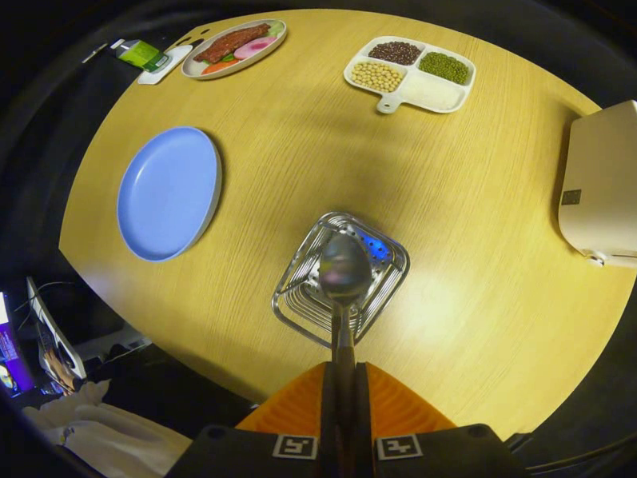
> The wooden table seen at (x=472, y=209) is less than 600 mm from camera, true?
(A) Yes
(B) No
A
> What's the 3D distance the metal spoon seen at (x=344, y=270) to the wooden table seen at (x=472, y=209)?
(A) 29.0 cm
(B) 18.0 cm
B
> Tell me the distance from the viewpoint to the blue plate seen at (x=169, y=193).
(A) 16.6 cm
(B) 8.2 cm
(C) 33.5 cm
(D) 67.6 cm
C
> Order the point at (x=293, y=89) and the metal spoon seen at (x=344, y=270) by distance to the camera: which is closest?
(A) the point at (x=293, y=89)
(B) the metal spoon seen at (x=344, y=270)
B
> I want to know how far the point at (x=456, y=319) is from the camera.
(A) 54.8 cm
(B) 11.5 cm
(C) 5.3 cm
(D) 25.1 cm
D
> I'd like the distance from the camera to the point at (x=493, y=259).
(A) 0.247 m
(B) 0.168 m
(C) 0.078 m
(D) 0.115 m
A
